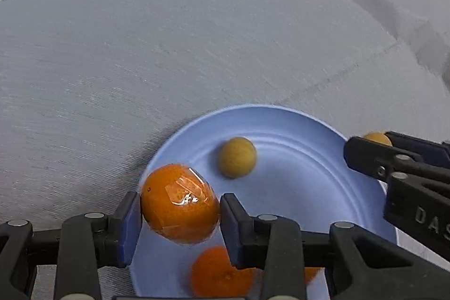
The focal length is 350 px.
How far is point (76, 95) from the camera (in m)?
0.261
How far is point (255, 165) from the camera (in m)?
0.242
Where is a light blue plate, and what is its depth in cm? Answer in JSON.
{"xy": [301, 178], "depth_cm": 25.9}
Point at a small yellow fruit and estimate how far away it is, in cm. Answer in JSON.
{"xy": [238, 157], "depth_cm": 23.9}
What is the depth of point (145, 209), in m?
0.147
